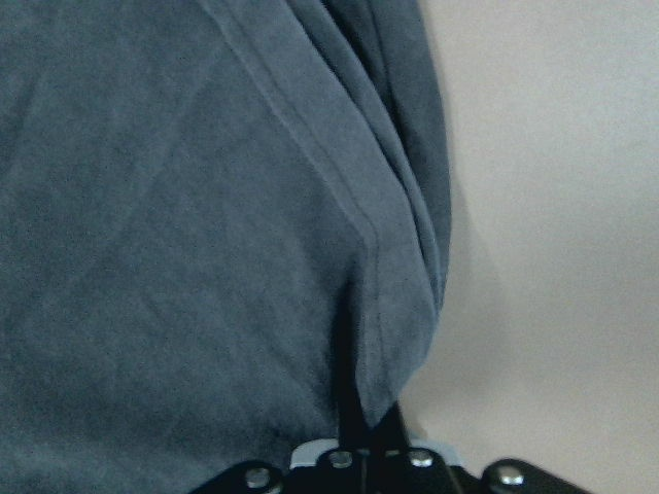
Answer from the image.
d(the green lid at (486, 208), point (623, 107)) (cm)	not in frame
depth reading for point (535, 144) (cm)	13.8
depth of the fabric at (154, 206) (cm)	15.1
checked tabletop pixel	no checked tabletop in this image
